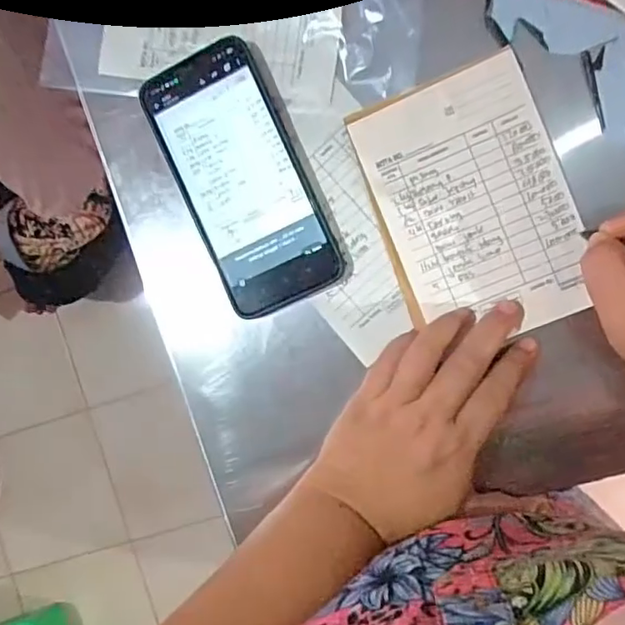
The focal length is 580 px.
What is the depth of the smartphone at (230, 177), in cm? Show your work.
Edge pixels: (191, 55), (300, 300)
True span across the line of sight ≈ 16.9 cm
Span in pixels = √((300 - 191)² + (300 - 55)²) = 268 px
Depth = focal length · true span / span in pixels = 580 · 16.9 / 268 = 36.6 cm
